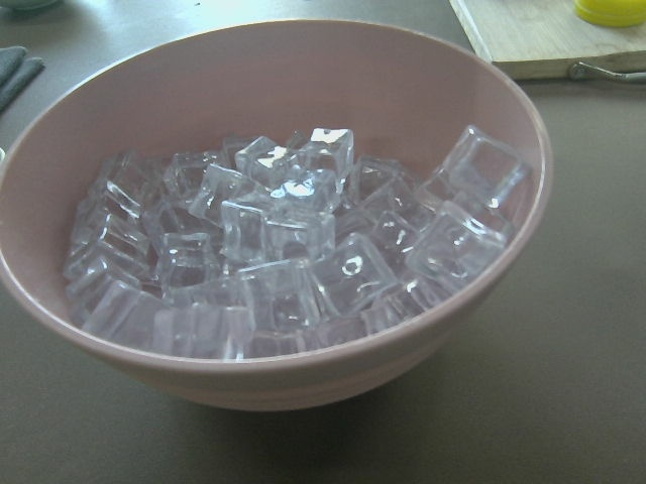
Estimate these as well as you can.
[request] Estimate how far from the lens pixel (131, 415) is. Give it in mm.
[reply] approximately 207 mm
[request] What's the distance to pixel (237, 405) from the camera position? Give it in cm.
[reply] approximately 14.6 cm
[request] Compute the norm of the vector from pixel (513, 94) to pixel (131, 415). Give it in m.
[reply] approximately 0.210 m
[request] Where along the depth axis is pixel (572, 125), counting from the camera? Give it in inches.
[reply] approximately 12.9 in
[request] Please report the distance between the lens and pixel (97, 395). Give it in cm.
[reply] approximately 21.5 cm
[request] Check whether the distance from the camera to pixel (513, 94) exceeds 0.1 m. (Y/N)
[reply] Y
